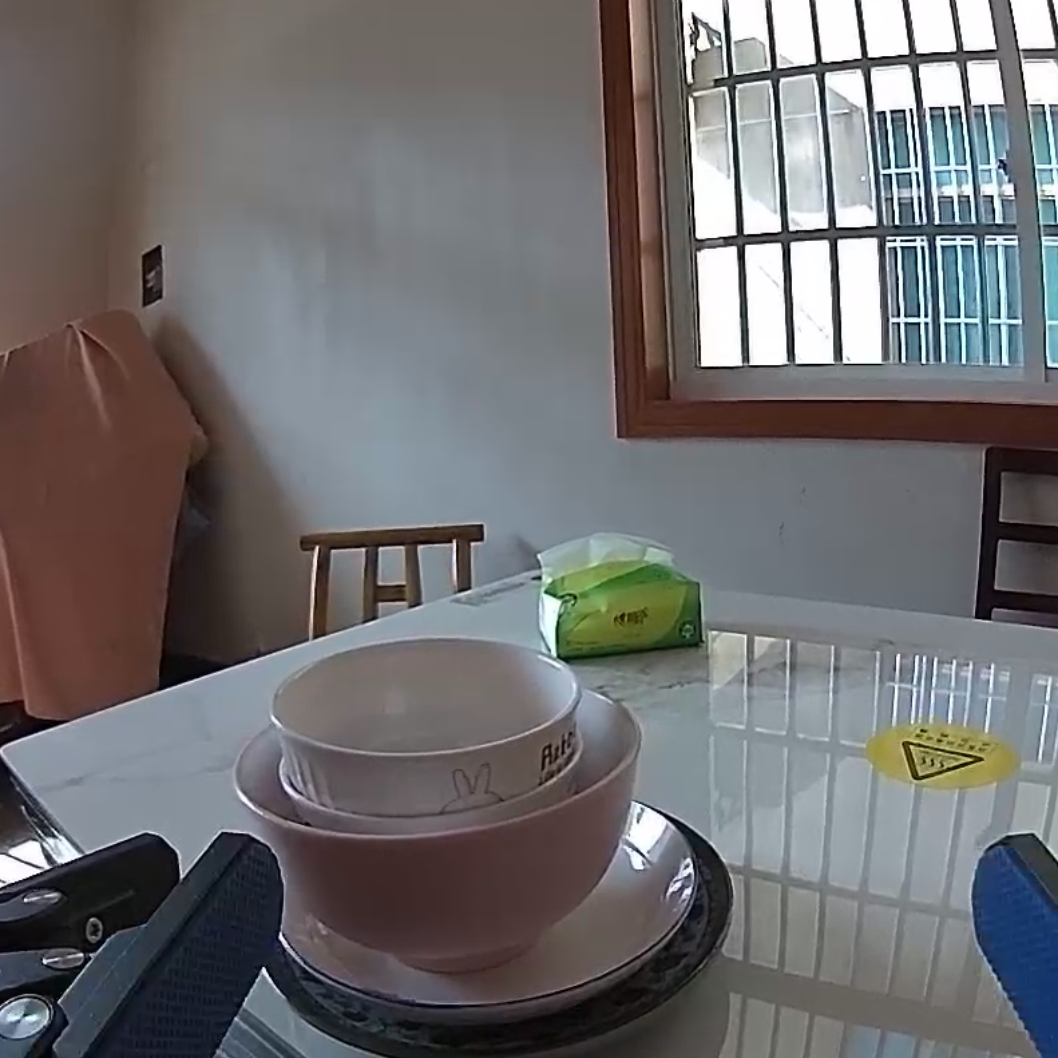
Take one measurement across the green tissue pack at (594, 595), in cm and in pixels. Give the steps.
Actual span ~ 13.7 cm
Endpoints: (539, 601), (697, 584)
Span in the image = sqrt((697 - 539)**2 + (601 - 584)**2) = 159 px
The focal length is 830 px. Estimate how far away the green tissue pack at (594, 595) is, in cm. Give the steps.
Depth = focal length * actual span / span in the image = 830 * 13.7 / 159 = 71.5 cm
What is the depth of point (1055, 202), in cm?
122.3
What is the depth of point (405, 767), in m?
0.239
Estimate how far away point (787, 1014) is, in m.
0.277
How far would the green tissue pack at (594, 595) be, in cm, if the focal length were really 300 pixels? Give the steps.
Depth = focal length * actual span / span in the image = 300 * 13.7 / 159 = 25.8 cm
